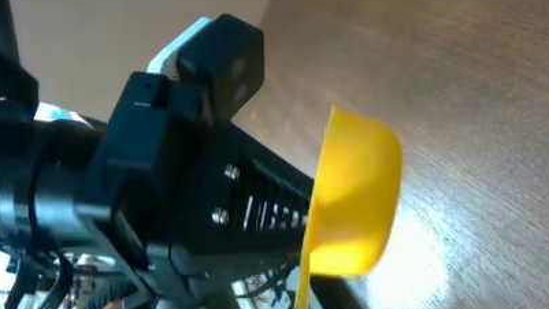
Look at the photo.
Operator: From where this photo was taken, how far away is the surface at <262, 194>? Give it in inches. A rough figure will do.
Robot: In this image, the depth of the surface at <262, 194> is roughly 8 inches.
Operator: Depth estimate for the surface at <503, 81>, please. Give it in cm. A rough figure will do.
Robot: The depth of the surface at <503, 81> is 29 centimeters.
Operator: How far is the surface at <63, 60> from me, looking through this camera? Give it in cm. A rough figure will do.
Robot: The estimated depth of the surface at <63, 60> from the camera is 73 centimeters.
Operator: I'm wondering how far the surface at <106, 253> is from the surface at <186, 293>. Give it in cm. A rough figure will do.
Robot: In the real scene, the surface at <186, 293> and the surface at <106, 253> are separated by 4 centimeters, point to point.
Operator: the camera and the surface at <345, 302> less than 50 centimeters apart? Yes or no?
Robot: Yes
